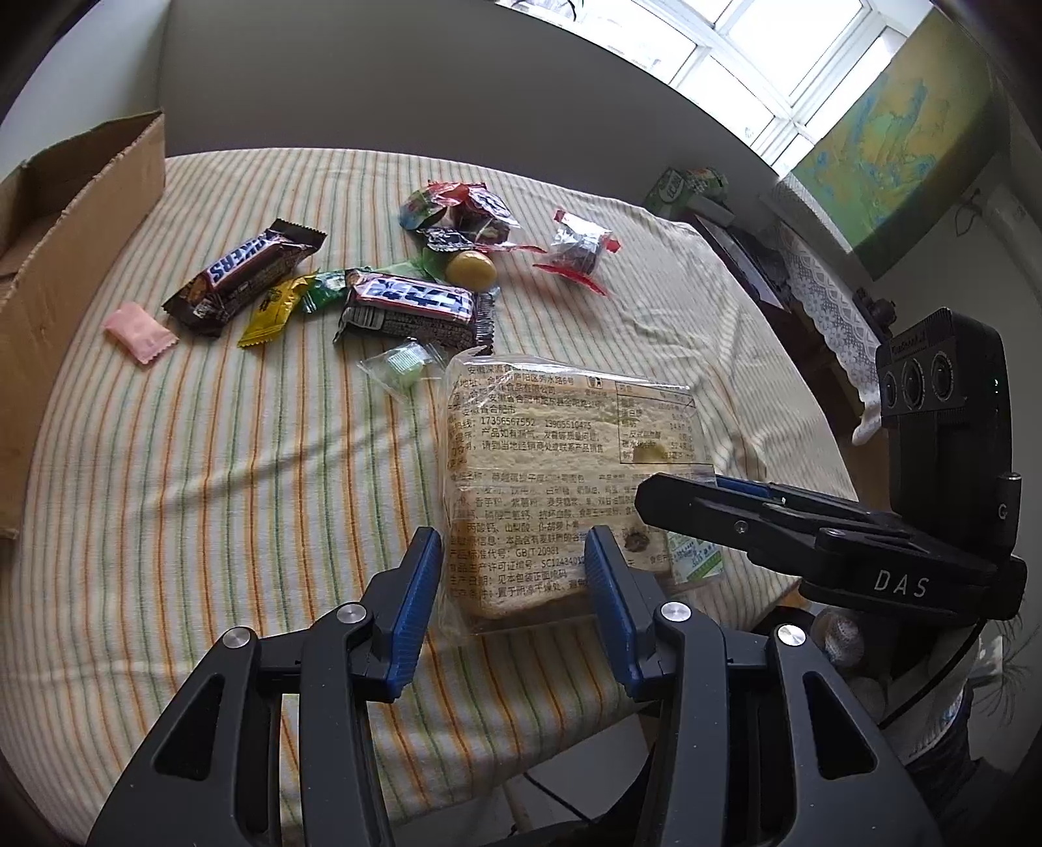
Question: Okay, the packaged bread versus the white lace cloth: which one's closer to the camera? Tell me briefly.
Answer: The packaged bread is closer.

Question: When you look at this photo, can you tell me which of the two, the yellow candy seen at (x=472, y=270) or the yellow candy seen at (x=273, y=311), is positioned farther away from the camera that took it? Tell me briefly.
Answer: The yellow candy seen at (x=472, y=270) is deeper.

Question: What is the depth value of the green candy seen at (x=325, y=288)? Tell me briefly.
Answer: Roughly 0.171 meters.

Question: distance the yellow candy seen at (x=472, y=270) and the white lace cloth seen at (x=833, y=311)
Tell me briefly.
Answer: 1.234 meters

